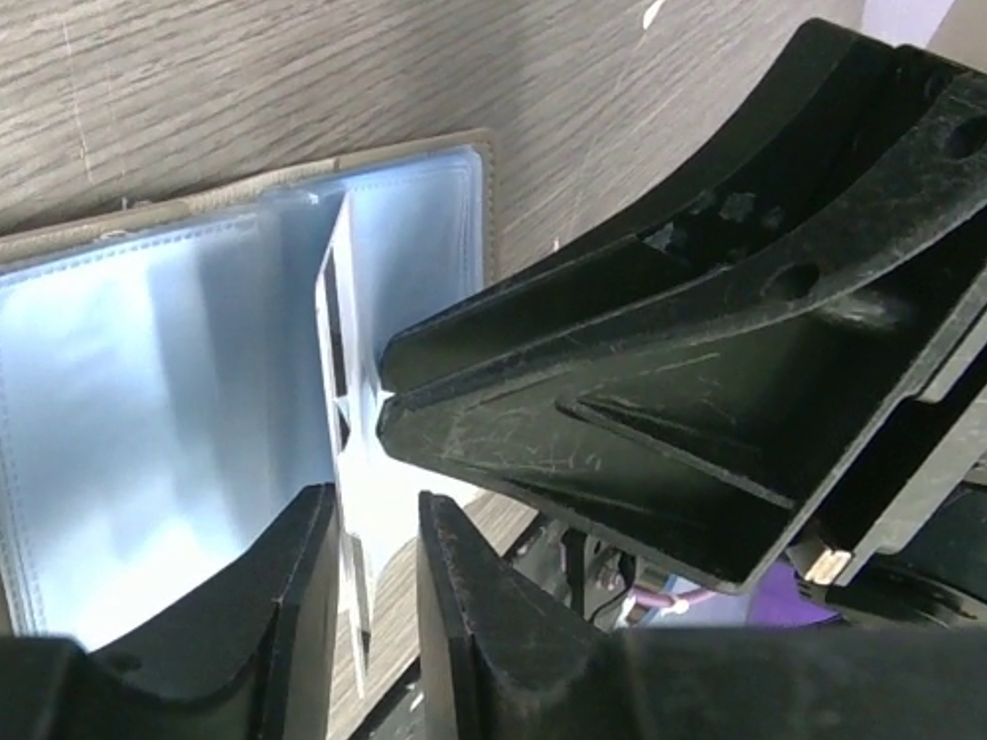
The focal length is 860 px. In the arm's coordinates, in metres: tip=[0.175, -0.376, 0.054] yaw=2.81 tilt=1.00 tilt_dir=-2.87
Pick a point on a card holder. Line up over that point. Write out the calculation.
Card holder: pixel (158, 399)
Going straight down, the gripper lands at: (235, 457)
Offset right in the image ≈ -0.018 m
Offset up in the image ≈ 0.017 m
Image right, in the arm's axes = (cos(yaw), sin(yaw)) = (cos(2.81), sin(2.81)) = (-0.946, 0.326)
Image up, in the arm's axes = (-sin(yaw), cos(yaw)) = (-0.326, -0.946)
Move = offset right * image right + offset up * image up = -0.018 * (-0.946, 0.326) + 0.017 * (-0.326, -0.946) = (0.011, -0.022) m
Target = tip + move = (0.175, -0.376) + (0.011, -0.022) = (0.186, -0.398) m
Distance to move = sqrt(0.011^2 + (-0.022)^2) = 0.025 m
Already lined up (within 0.02 m)? 0.025 >= 0.02, so no
